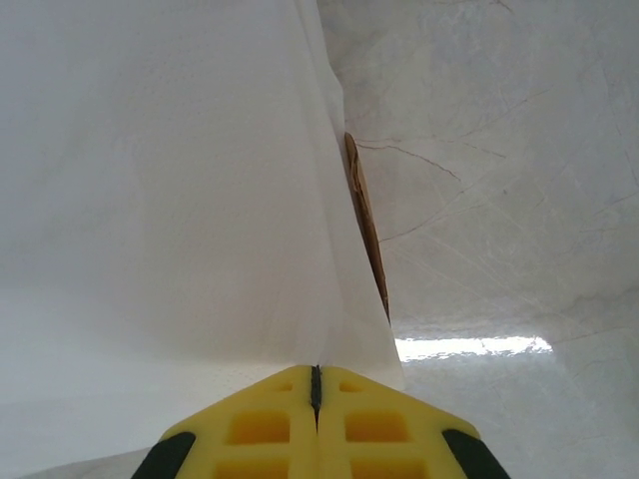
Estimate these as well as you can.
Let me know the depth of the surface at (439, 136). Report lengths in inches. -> Roughly 5.4 in from the viewpoint.
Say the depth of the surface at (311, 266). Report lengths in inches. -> The depth is 6.3 in.
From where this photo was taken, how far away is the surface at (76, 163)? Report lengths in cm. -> It's roughly 14.5 cm from the lens.
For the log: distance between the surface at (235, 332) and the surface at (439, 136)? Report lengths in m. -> approx 0.114 m
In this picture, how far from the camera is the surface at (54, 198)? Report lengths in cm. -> I'd say 14.8 cm.
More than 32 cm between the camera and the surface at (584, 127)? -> No
